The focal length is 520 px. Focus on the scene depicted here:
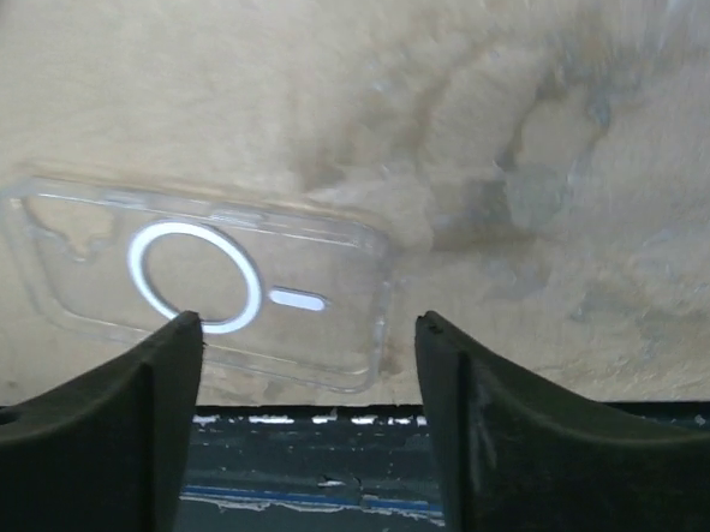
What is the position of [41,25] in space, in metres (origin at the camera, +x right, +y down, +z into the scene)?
(-0.097, -0.074, 0.153)

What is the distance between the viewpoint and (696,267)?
157 mm

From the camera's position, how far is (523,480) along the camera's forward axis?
7.7cm

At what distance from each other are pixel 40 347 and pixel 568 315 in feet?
0.803

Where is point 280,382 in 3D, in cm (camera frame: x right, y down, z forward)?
(-3.3, 5.1, 22.8)

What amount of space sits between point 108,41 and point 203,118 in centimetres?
3.6

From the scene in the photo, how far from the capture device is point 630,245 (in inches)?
6.20

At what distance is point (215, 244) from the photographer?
18.9 cm

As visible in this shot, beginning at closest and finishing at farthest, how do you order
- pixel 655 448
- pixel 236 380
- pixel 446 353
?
pixel 655 448, pixel 446 353, pixel 236 380

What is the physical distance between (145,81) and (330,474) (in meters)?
0.195

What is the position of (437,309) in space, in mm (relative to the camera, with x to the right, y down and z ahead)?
(29, 15, 186)

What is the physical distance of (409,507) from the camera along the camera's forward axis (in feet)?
0.828

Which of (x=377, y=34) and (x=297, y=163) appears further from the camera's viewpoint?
(x=297, y=163)

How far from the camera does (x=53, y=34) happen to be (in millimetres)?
154

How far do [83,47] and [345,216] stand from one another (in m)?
0.097

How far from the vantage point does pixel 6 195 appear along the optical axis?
19.7 centimetres

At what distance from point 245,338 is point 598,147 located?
0.146 metres

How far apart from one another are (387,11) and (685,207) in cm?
9.6

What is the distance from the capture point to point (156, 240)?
19.4 centimetres

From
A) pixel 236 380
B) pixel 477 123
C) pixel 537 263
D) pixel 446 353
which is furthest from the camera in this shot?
pixel 236 380

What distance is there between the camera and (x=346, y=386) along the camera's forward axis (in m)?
0.221

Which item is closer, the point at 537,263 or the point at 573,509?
the point at 573,509

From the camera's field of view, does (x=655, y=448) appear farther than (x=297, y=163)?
No
